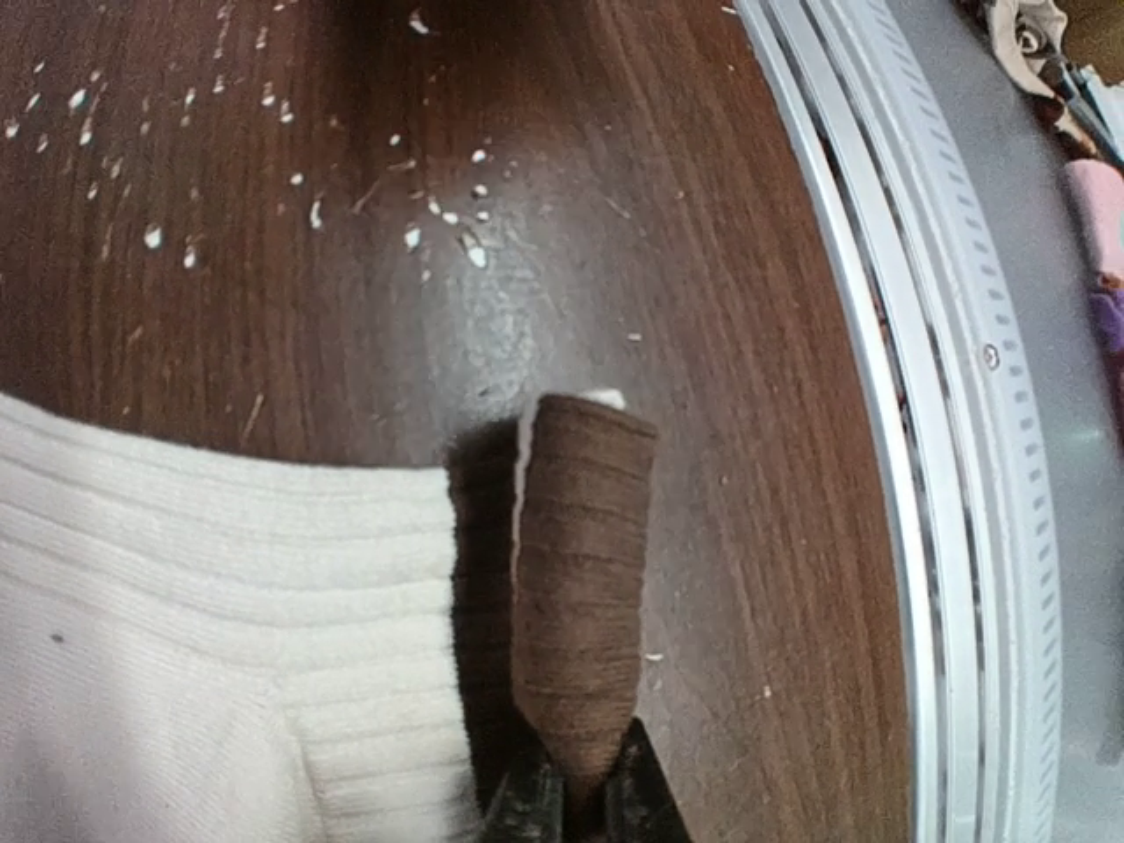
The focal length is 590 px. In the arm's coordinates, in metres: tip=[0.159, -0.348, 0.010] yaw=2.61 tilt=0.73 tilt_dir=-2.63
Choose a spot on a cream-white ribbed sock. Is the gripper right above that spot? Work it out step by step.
Cream-white ribbed sock: pixel (229, 668)
Where the gripper would land: (566, 733)
Offset right in the image ≈ -0.058 m
Offset up in the image ≈ 0.014 m
Image right, in the arm's axes = (cos(yaw), sin(yaw)) = (cos(2.61), sin(2.61)) = (-0.862, 0.507)
Image up, in the arm's axes = (-sin(yaw), cos(yaw)) = (-0.507, -0.862)
Move = offset right · image right + offset up · image up = -0.058 · (-0.862, 0.507) + 0.014 · (-0.507, -0.862) = (0.043, -0.041) m
Target = tip + move = (0.159, -0.348) + (0.043, -0.041) = (0.202, -0.389) m
Length of the move = √(0.043² + (-0.041)²) = 0.059 m
Lined up (within 0.02 m)? 0.059 ≥ 0.02, so no
